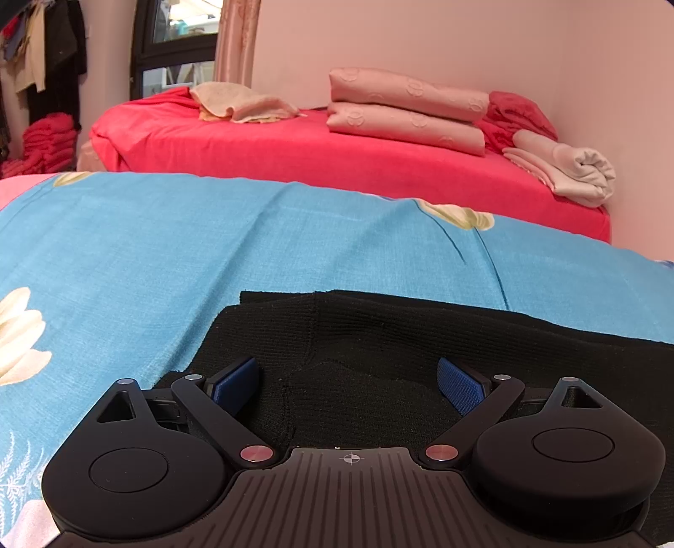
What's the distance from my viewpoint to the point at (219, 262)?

247mm

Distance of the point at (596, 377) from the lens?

142mm

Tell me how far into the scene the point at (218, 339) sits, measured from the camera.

163mm

